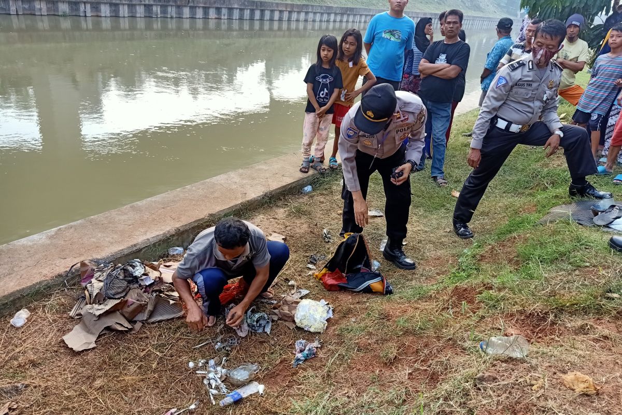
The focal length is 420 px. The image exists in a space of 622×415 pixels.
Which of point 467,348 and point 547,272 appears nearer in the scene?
point 467,348

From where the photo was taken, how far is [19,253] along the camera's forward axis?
3.04 meters

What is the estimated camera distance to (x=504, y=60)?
17.9 ft

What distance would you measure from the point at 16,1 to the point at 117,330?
687 inches

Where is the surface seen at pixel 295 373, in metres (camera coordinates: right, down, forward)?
(-0.09, 0.94, 2.41)

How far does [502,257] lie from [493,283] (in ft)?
1.72

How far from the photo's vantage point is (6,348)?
2.50m

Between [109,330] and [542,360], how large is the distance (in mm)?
2420

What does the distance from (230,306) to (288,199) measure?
1.87 m

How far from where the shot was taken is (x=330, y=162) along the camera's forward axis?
509 cm

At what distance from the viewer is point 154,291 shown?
2.91m

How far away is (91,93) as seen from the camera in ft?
26.5

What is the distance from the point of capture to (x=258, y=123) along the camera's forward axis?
298 inches

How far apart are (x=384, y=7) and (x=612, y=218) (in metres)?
36.1

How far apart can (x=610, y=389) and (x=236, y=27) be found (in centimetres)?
2106

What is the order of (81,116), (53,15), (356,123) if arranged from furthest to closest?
1. (53,15)
2. (81,116)
3. (356,123)

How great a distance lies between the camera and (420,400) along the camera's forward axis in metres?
1.89

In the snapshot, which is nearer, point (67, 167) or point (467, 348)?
point (467, 348)

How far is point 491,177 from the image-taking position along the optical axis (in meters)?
3.55

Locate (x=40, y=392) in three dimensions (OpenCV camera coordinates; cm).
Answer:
(-144, 99, 227)

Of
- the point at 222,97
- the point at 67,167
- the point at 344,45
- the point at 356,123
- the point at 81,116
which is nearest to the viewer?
the point at 356,123

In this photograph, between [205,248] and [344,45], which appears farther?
[344,45]

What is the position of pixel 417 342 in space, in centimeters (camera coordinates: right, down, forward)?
(59, 75, 235)
